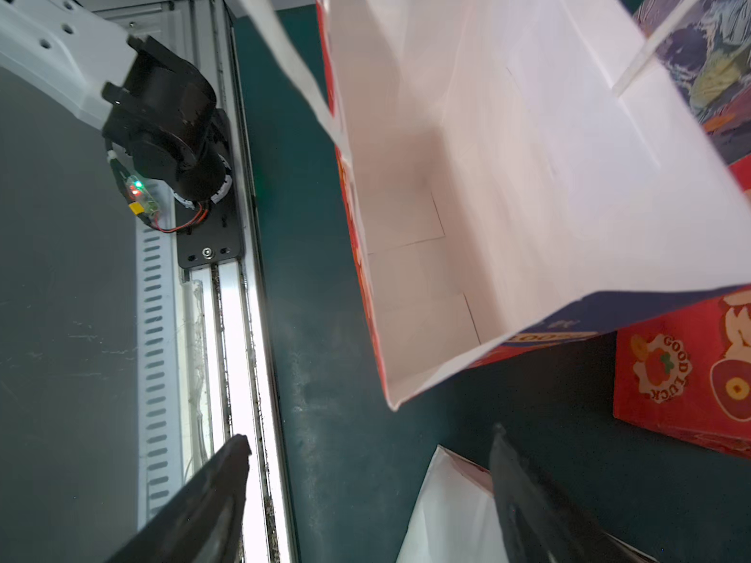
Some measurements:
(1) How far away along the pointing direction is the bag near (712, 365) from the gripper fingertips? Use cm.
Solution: Looks like 13.4 centimeters.
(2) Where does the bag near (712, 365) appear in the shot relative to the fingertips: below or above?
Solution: The bag near (712, 365) appears above the fingertips in the shot.
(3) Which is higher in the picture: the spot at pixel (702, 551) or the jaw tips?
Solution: In the picture, the jaw tips appear higher than the spot at pixel (702, 551).
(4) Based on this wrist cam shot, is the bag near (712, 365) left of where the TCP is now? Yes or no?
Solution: no
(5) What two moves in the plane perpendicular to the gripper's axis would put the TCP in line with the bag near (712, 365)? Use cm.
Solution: The gripper should go 27.0 centimeters right and 8.8 centimeters down.
